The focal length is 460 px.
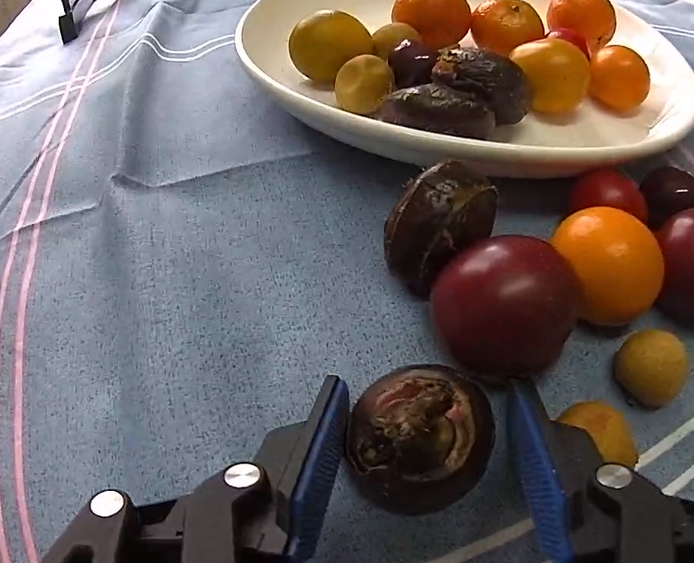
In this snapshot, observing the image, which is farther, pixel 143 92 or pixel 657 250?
pixel 143 92

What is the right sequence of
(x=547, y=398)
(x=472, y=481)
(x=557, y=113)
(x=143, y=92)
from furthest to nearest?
(x=143, y=92), (x=557, y=113), (x=547, y=398), (x=472, y=481)

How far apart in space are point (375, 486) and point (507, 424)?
4.1 cm

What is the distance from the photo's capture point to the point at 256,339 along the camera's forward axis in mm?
142

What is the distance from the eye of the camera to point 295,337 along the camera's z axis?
14.2 centimetres

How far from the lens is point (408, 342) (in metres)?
0.139

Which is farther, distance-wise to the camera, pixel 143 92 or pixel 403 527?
pixel 143 92

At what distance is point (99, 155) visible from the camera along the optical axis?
20.4 cm

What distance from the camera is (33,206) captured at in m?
0.190

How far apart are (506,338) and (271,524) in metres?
0.069

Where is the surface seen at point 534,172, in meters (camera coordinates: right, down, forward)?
(0.065, -0.039, 0.151)

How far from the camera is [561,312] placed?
10.7cm

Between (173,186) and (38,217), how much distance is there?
0.076 metres

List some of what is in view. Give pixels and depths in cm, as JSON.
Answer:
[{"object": "desk", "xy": [132, 270], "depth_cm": 15.9}, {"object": "dark fruit", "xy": [421, 437], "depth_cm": 10.0}, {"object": "plate", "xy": [674, 135], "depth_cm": 14.7}]

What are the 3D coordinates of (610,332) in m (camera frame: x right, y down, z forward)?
(0.086, 0.017, 0.134)

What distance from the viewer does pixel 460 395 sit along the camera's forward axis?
10.6 centimetres

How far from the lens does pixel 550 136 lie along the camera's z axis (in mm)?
189

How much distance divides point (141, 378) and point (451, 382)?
0.096 m
